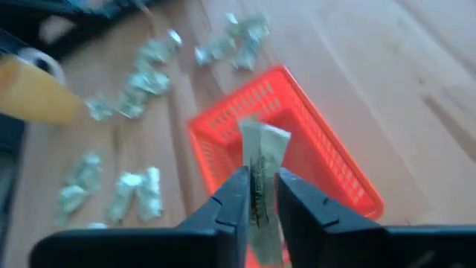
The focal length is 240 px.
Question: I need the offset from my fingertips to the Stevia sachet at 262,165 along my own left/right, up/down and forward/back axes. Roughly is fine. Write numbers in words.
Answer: Two millimetres to the left, six millimetres up and two millimetres back

